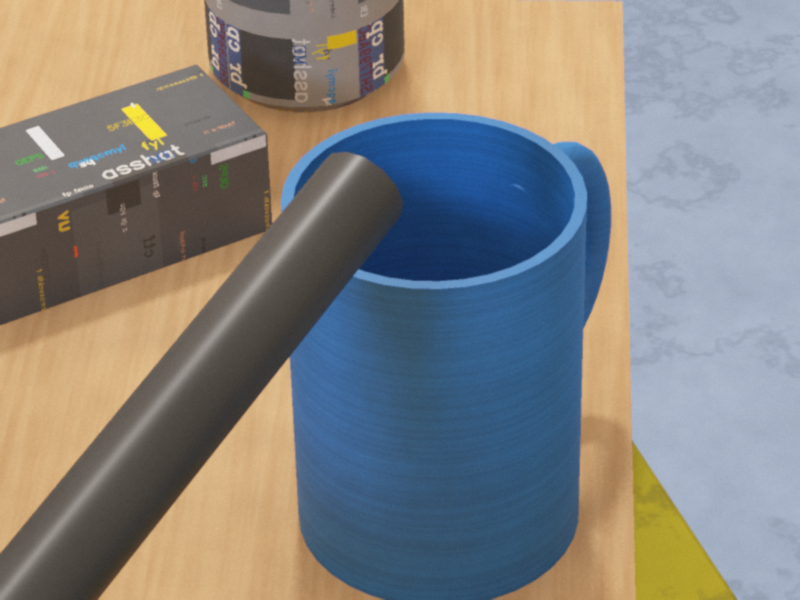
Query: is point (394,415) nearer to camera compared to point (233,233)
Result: Yes.
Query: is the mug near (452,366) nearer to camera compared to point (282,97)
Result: Yes.
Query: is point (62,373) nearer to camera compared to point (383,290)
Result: No.
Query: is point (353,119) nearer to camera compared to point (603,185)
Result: No.
